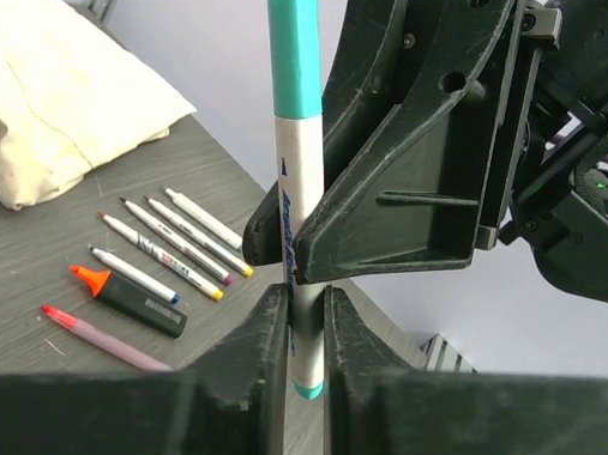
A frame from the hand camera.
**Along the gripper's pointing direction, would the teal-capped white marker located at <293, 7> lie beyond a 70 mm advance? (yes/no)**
no

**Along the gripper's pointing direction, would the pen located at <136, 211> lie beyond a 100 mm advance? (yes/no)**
yes

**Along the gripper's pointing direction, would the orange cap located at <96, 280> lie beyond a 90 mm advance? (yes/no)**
yes

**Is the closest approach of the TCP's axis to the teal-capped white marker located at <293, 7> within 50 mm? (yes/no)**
no

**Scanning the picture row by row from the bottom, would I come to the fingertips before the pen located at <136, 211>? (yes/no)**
yes

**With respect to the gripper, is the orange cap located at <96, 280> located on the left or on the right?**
left

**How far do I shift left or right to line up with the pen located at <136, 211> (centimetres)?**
16.6 cm left

